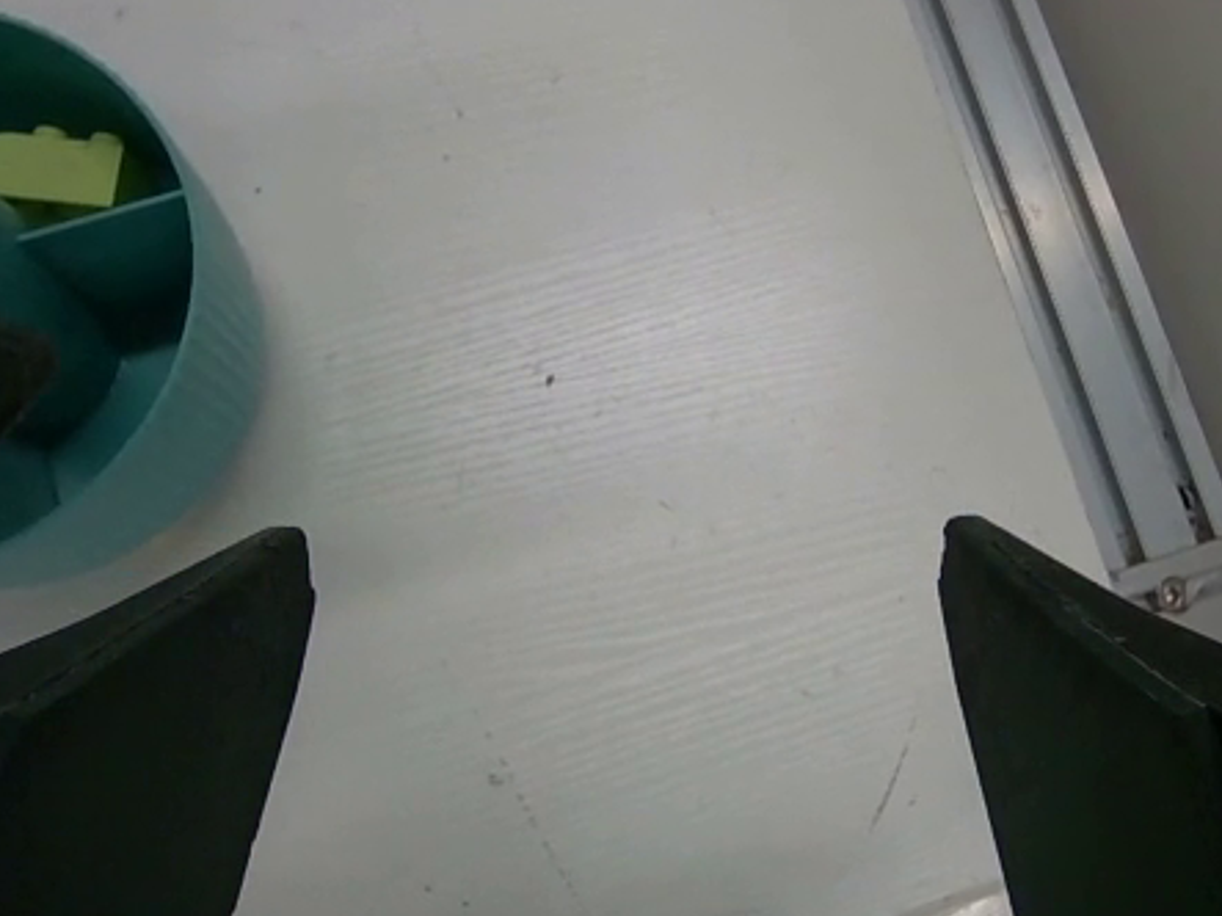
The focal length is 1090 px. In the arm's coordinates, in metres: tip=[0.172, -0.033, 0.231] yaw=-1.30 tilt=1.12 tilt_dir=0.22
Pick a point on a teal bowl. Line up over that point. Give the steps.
Teal bowl: pixel (139, 291)
Going straight down, the gripper lands at: (583, 621)
Offset right in the image ≈ -0.132 m
Offset up in the image ≈ 0.092 m
Image right, in the arm's axes = (cos(yaw), sin(yaw)) = (cos(-1.30), sin(-1.30)) = (0.267, -0.964)
Image up, in the arm's axes = (-sin(yaw), cos(yaw)) = (0.964, 0.267)
Move = offset right * image right + offset up * image up = -0.132 * (0.267, -0.964) + 0.092 * (0.964, 0.267) = (0.053, 0.152) m
Target = tip + move = (0.172, -0.033) + (0.053, 0.152) = (0.225, 0.119) m
Distance to move = sqrt(0.053^2 + 0.152^2) = 0.161 m
Lined up before the move (within 0.02 m)? 0.161 >= 0.02, so no
